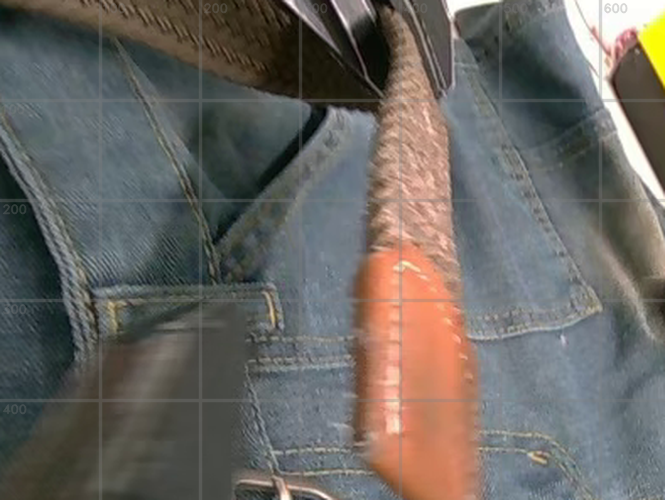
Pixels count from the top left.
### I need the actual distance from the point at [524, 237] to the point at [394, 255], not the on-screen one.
around 226mm

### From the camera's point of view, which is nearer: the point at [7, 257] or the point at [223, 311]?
the point at [223, 311]

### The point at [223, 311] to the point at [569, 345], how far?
around 218mm

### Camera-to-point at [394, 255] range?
around 84mm

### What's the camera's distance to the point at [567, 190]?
around 342mm

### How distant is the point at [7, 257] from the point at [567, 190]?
around 277mm

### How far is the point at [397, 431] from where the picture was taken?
around 69mm

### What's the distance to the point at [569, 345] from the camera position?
around 271mm

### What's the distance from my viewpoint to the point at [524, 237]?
around 296mm

